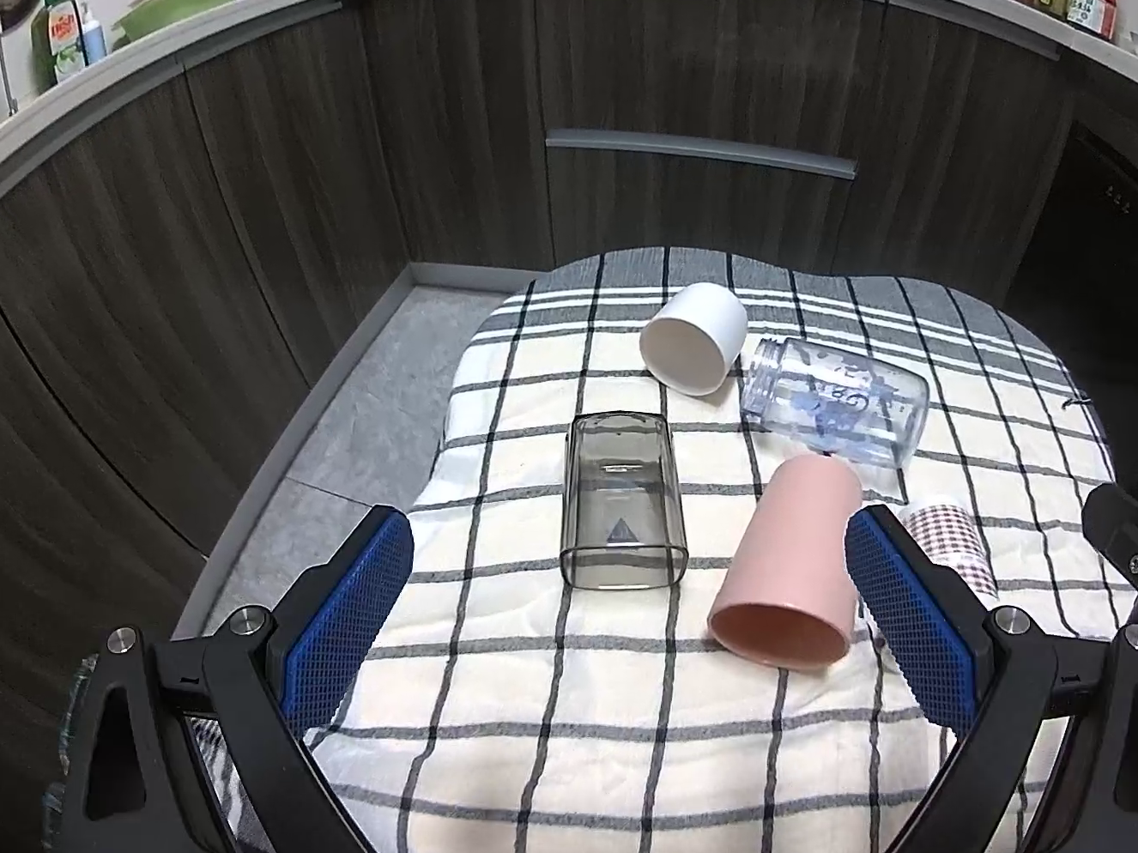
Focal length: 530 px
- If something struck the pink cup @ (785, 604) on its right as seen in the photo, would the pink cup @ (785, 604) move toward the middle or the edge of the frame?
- the middle
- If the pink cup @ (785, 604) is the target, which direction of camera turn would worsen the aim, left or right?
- left
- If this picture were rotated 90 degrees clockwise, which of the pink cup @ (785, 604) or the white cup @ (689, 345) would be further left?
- the pink cup
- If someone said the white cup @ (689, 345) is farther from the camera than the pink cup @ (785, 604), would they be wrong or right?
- right
